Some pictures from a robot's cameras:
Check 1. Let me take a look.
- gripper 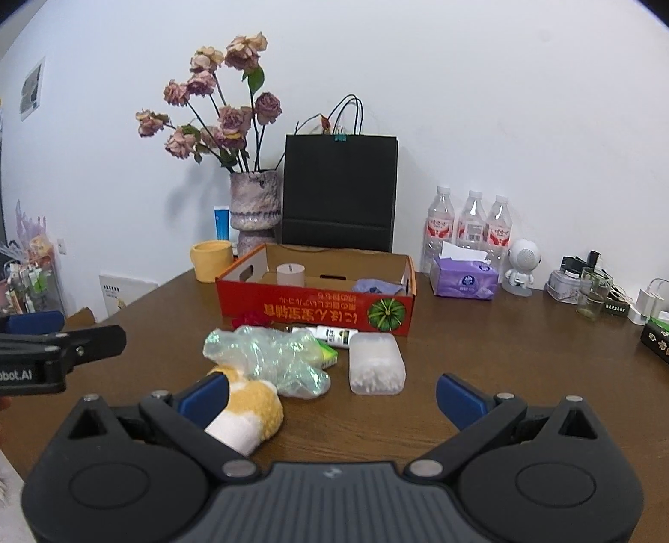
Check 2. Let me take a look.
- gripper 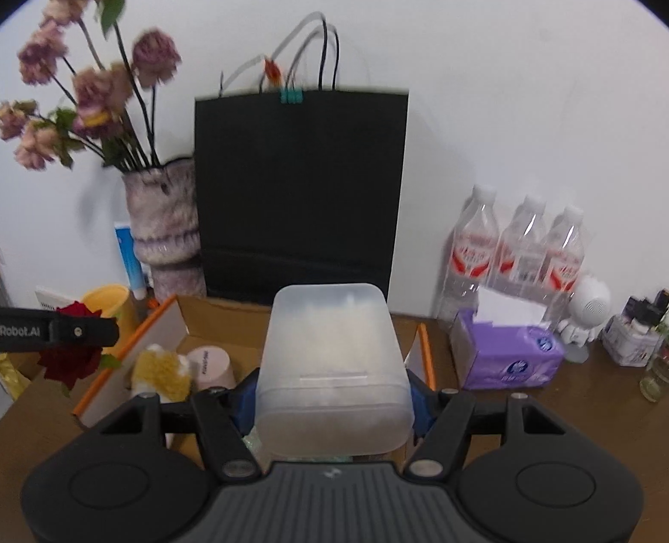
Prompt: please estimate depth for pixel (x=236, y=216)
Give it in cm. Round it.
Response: 37 cm

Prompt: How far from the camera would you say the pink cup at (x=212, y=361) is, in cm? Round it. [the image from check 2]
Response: 32 cm

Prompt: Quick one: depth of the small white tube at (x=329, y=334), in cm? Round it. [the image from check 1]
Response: 45 cm

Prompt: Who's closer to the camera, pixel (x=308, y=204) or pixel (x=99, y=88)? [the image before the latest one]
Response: Pixel (x=308, y=204)

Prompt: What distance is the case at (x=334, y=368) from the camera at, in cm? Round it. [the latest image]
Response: 11 cm

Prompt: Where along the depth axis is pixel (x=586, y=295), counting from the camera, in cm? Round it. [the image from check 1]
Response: 59 cm

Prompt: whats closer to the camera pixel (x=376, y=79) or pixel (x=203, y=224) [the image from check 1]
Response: Pixel (x=376, y=79)

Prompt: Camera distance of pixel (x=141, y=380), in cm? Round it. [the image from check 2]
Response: 24 cm

